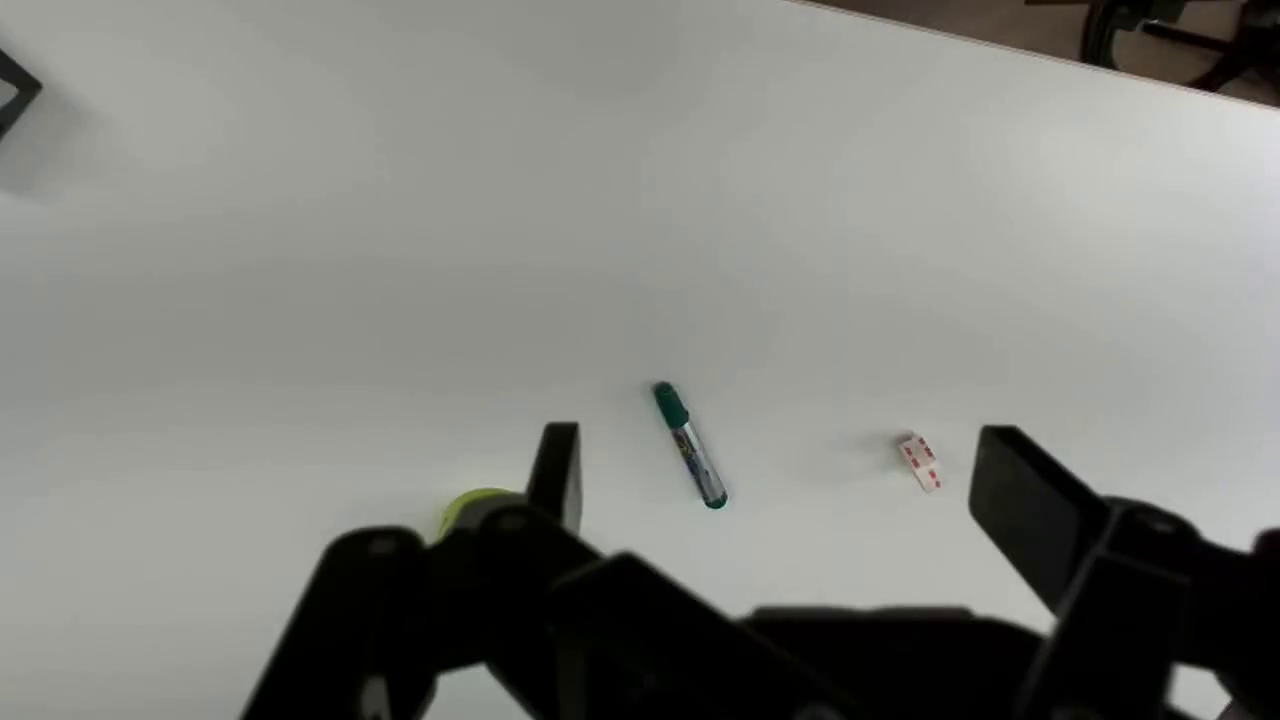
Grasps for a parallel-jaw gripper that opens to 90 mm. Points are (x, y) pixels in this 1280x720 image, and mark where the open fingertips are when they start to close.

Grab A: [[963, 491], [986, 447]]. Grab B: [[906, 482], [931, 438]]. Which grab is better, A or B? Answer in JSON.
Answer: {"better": "B", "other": "misses"}

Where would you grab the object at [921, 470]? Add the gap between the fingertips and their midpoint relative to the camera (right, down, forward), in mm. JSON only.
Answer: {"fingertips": [[894, 468], [943, 455]], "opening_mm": 41, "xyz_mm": [224, 80, 599]}

